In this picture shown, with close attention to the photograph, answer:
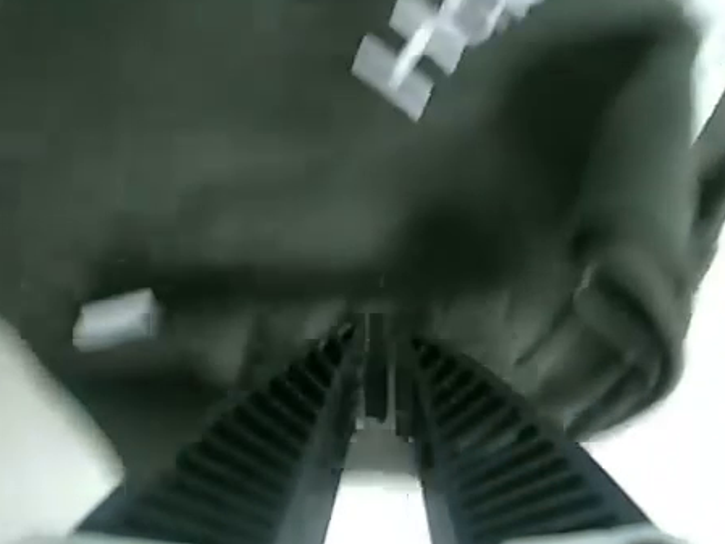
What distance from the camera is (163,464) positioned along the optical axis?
9.5cm

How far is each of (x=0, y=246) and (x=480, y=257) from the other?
0.118 m

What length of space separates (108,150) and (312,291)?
6.0 cm

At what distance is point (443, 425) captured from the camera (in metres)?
0.103

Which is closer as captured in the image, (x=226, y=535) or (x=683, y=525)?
(x=226, y=535)

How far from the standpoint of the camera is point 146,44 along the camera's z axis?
0.172 meters

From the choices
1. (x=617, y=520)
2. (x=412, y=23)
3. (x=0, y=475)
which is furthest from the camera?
(x=0, y=475)

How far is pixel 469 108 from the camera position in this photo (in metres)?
0.173

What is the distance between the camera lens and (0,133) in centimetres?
18.1

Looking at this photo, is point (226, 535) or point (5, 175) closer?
point (226, 535)

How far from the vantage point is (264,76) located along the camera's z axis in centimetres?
17.3

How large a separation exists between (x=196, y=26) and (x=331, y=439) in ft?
0.348

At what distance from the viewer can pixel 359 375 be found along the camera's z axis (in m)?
0.124

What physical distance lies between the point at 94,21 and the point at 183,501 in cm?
12.5

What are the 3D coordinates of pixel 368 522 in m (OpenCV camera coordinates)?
(0.002, 0.070, 0.208)

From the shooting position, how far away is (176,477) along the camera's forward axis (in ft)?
0.306

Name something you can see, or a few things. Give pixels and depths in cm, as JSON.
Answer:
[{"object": "small label", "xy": [115, 320], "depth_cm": 19.1}, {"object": "black shirt", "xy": [297, 139], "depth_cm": 17.8}]

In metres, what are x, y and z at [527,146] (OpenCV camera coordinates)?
(0.040, -0.031, 0.173)
